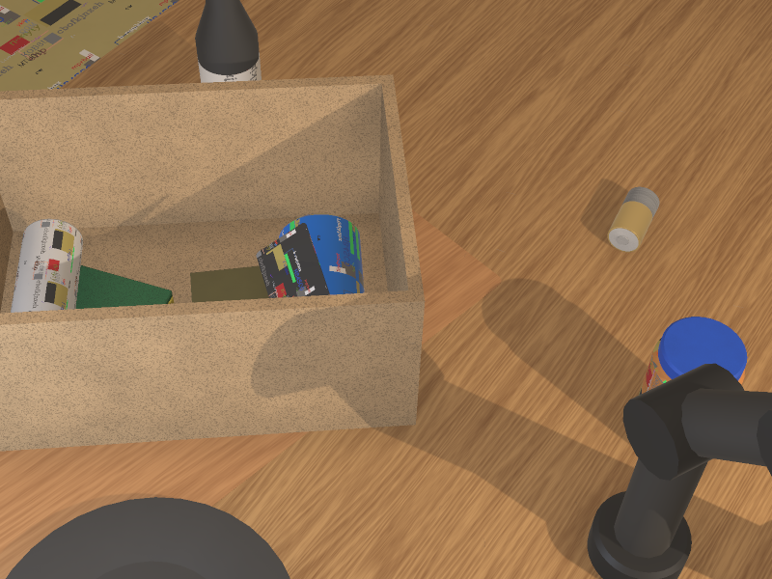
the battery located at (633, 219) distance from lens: 111 centimetres
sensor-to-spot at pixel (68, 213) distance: 111 centimetres
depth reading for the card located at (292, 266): 96 centimetres
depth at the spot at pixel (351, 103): 103 centimetres
